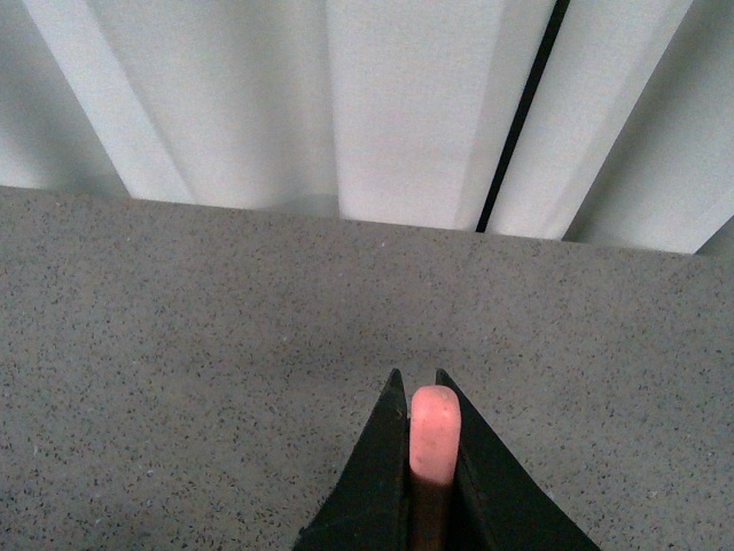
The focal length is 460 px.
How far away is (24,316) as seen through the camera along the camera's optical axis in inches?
12.63

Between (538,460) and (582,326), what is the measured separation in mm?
105

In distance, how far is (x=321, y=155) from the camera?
37.6 cm

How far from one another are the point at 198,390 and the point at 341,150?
0.193 m

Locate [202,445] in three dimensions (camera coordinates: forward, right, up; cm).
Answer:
(27.1, -9.9, -9.8)

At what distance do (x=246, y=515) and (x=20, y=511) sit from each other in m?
0.124

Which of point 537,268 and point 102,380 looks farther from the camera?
point 537,268

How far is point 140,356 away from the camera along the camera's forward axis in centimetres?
30.5

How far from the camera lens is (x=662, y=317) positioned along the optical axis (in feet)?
1.083

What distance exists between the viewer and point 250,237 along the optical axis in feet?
1.199

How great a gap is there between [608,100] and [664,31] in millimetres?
40

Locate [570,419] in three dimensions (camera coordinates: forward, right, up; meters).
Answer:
(0.286, 0.128, -0.087)

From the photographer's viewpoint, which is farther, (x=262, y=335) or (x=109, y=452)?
(x=262, y=335)

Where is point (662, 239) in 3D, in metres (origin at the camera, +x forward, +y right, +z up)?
(0.370, 0.241, 0.035)

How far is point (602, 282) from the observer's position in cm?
34.6

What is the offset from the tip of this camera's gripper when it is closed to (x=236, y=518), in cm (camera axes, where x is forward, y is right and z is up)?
(14.9, -8.0, -10.8)

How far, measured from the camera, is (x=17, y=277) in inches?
13.39

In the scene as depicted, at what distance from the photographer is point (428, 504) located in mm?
74

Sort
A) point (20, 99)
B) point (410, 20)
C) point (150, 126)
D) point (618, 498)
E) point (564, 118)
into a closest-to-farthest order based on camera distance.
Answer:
point (410, 20), point (618, 498), point (564, 118), point (150, 126), point (20, 99)

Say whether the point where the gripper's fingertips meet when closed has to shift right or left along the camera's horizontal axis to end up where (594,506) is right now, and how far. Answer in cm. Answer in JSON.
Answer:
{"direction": "right", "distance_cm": 12.1}

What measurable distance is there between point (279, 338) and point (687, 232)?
0.327 m

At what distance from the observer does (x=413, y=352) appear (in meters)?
0.310

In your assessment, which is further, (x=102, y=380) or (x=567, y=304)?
(x=567, y=304)

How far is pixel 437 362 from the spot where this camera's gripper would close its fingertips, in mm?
212

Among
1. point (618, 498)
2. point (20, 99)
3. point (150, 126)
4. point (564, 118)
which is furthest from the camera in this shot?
point (20, 99)

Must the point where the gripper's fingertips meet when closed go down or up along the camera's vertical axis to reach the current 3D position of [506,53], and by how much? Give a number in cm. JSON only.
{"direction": "up", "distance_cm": 15.0}

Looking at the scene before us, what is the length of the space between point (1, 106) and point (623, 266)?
1.629 feet
